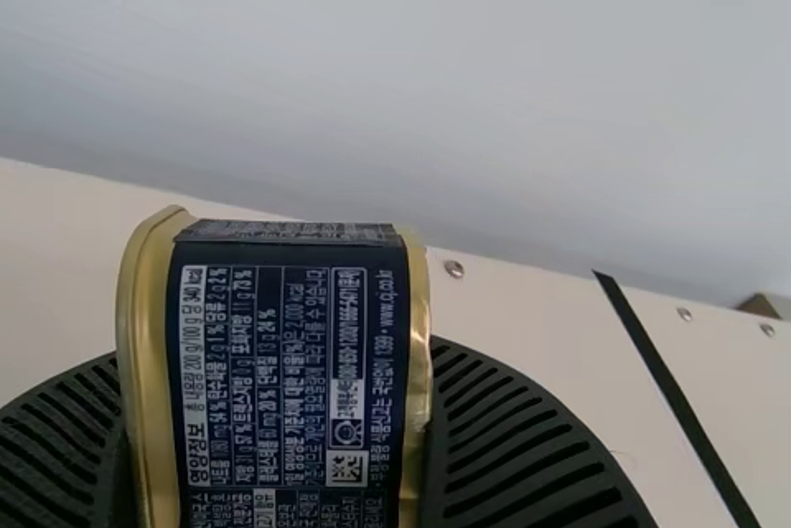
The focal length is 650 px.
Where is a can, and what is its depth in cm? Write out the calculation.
Location: (274, 337)
Opposite edges: (132, 451), (422, 441)
Apparent size = √((422 − 132)² + (451 − 441)²) = 290 px
True size ≈ 4.6 cm
Depth = focal length × true size ÷ apparent size = 650 × 4.6 ÷ 290 = 10.3 cm
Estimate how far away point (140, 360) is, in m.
0.098
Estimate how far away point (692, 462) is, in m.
0.400
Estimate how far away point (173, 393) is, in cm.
9.8
